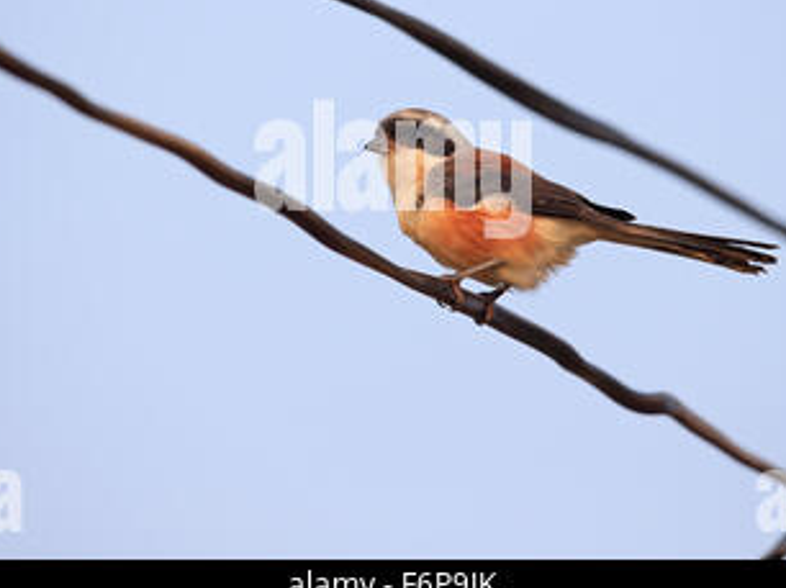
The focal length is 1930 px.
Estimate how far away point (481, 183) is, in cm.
79.1
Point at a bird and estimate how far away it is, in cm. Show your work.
Location: (515, 211)
Edge pixels: (366, 145), (761, 273)
Size in the image = sqrt((761 - 366)^2 + (273 - 145)^2) = 415 px
Actual size: about 17.0 cm
Distance = focal length * actual size / size in the image = 1930 * 17.0 / 415 = 79.1 cm
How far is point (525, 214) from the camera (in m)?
0.793
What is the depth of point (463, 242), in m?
0.782
